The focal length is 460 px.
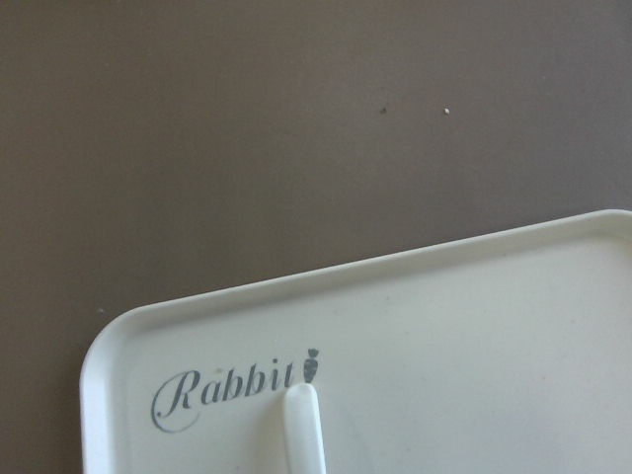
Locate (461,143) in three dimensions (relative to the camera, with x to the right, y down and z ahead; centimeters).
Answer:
(8.4, -5.3, 26.6)

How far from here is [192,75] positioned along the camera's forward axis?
11.50 inches

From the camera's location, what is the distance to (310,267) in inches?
9.80

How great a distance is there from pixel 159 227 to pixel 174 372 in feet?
0.27

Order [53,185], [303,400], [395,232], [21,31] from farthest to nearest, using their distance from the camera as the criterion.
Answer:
[21,31]
[53,185]
[395,232]
[303,400]

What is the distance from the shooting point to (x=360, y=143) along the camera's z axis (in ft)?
0.89

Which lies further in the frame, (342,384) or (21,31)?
(21,31)

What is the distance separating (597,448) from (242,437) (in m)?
0.17

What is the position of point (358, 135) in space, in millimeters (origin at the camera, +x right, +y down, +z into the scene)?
(25, -59, 272)

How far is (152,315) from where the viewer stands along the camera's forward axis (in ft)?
0.77

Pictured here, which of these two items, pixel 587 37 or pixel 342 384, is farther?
pixel 587 37

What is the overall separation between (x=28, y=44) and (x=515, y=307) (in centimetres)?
34.9

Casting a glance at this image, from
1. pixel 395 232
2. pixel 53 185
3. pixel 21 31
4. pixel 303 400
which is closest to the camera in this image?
pixel 303 400

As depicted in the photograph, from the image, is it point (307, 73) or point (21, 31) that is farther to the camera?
point (21, 31)

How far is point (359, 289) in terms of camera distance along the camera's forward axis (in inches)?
9.48

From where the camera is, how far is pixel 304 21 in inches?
11.79

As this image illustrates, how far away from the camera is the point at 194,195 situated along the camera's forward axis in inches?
10.49

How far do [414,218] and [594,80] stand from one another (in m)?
0.14

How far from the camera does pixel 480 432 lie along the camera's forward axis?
8.53 inches

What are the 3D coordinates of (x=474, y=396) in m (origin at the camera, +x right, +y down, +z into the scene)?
(0.076, 0.078, 0.222)

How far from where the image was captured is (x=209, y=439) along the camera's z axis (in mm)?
223

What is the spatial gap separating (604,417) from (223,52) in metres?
0.29

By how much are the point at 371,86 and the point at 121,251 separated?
177mm
